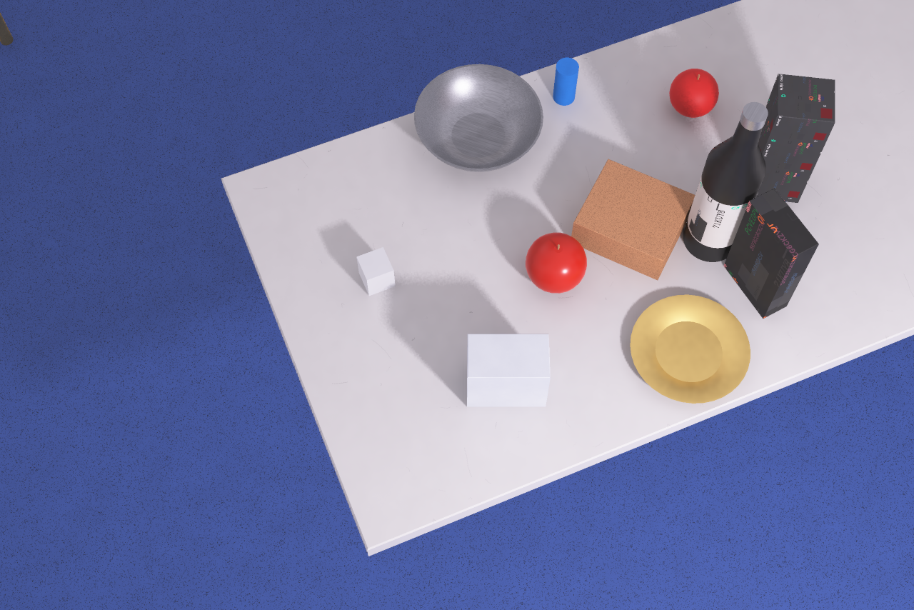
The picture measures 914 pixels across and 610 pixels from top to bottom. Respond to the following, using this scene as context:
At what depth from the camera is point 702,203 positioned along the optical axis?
5.345 feet

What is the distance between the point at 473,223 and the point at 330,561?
769 millimetres

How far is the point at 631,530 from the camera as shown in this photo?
87.85 inches

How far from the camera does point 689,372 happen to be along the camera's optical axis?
1648 mm

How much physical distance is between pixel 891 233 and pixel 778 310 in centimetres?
21.3

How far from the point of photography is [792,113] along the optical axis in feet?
5.253

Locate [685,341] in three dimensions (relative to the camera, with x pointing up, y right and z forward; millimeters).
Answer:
(-49, 309, 1669)

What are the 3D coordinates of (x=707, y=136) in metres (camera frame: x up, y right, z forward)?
(0.249, 0.370, 1.825)

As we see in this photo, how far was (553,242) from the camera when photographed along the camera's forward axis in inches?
65.21

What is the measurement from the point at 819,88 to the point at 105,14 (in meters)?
1.748

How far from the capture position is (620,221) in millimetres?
1693

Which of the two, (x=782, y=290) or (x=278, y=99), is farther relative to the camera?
(x=278, y=99)

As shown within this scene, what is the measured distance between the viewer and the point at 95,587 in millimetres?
2186

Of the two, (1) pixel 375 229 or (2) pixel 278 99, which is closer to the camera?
(1) pixel 375 229

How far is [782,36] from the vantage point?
190.8cm

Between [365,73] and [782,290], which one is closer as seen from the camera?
[782,290]

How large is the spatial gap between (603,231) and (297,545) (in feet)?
2.941

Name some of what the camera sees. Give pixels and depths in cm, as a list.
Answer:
- plate (690, 348): 166.3 cm
- box (770, 253): 158.4 cm
